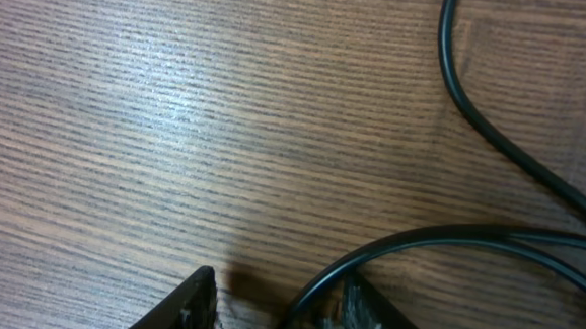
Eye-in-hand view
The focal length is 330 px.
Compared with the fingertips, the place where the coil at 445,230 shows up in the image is higher.
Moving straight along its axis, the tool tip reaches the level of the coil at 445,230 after 0.7 cm.
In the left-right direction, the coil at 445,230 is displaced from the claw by 4.8 cm to the right.
